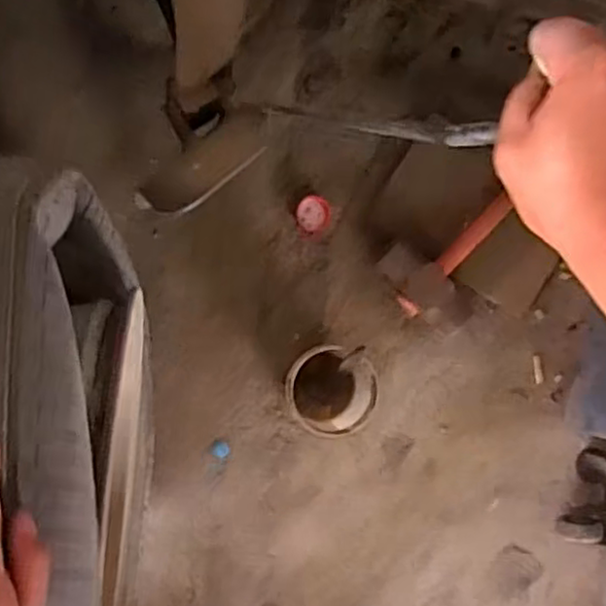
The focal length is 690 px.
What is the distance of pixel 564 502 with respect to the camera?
1.113 metres

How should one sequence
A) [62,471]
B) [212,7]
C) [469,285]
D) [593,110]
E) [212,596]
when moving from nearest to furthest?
[593,110] → [62,471] → [212,7] → [212,596] → [469,285]

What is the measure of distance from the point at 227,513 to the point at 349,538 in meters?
0.199

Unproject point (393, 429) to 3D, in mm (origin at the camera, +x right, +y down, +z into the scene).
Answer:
(144, 202, 1078)

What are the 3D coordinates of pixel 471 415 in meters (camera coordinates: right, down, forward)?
(0.274, 0.185, 1.111)

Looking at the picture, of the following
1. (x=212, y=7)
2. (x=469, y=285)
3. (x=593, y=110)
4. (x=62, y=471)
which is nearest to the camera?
(x=593, y=110)

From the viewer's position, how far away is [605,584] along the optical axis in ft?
3.600

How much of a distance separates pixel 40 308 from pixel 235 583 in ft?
2.258

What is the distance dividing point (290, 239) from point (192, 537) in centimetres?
47.9

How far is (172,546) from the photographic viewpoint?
987 mm

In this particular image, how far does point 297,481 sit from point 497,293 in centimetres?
43.5

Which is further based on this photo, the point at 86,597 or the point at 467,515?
the point at 467,515

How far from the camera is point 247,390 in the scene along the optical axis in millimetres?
1039

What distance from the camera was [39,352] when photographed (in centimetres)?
47.3

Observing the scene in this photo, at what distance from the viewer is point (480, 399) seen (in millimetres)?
1113

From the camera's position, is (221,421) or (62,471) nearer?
(62,471)

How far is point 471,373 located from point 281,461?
0.337 m

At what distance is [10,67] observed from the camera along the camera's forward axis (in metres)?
1.064

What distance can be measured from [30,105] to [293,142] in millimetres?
409

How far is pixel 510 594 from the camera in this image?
1.091 m

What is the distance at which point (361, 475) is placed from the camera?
106.1cm

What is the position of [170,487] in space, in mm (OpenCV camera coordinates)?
(-196, 274, 989)

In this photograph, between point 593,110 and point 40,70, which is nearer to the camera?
point 593,110
